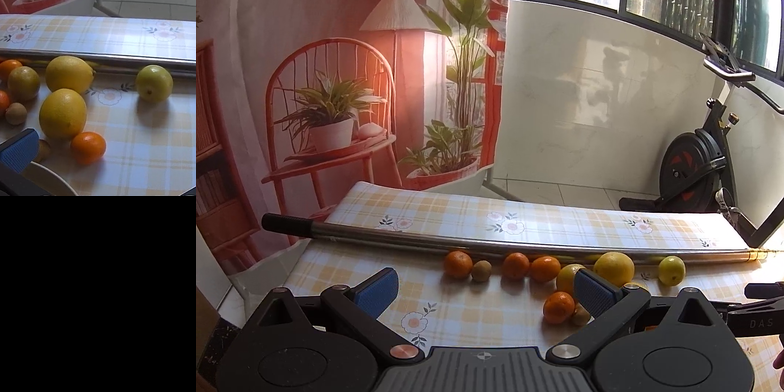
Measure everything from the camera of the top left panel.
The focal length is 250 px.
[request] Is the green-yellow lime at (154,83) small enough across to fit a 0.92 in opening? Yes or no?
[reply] No.
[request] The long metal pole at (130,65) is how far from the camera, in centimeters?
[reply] 34.2 cm.
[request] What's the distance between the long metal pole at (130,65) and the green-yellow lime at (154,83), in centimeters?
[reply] Roughly 5.8 cm.
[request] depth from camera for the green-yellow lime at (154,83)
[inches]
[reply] About 11.7 in from the camera.
